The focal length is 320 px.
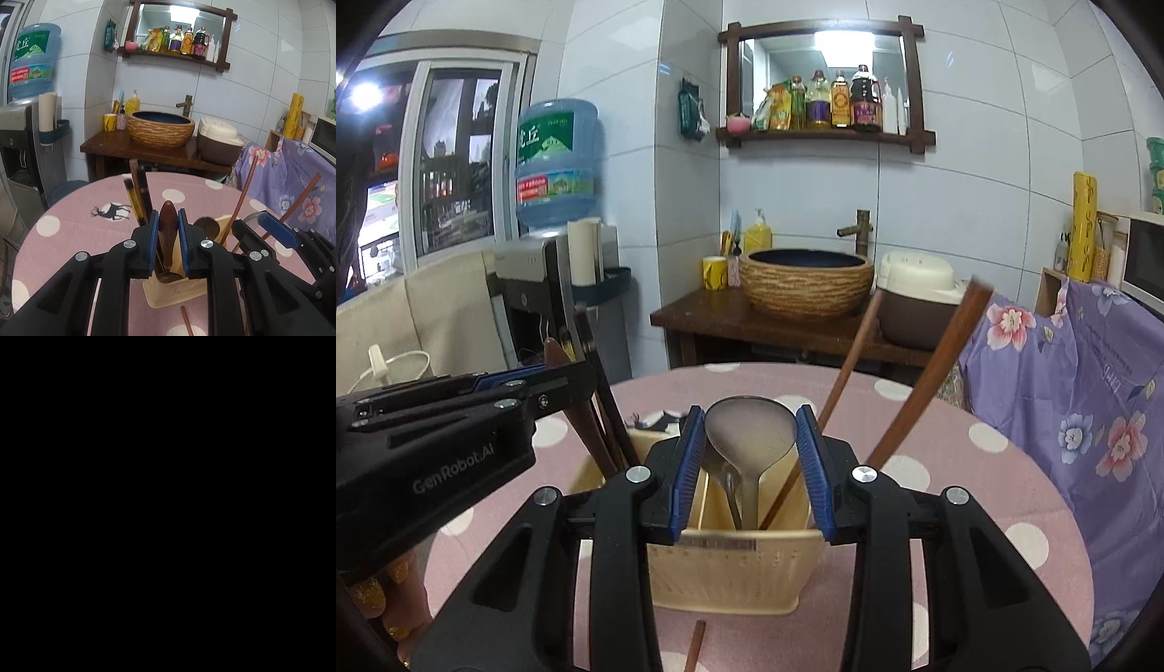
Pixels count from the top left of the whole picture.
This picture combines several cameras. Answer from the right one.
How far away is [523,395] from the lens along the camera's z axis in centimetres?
8.4

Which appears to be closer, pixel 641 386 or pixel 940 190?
pixel 641 386

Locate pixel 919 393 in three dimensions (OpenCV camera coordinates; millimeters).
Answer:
(55, 20, 92)

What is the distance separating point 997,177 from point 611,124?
1.287 metres

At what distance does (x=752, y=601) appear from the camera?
0.570ft

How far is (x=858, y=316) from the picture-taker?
2.693ft

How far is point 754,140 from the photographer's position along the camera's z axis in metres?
1.001

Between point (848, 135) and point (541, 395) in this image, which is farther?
point (848, 135)

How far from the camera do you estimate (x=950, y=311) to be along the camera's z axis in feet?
1.850

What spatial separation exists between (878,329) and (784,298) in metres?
0.246

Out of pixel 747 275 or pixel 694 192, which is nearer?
pixel 747 275

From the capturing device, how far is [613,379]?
99.4 cm

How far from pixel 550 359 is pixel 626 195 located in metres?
0.870

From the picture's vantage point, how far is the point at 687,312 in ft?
2.874

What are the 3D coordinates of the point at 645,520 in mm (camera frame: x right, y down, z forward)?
(-25, 44, 62)

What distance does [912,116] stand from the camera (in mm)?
766

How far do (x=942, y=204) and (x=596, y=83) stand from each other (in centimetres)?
123.2
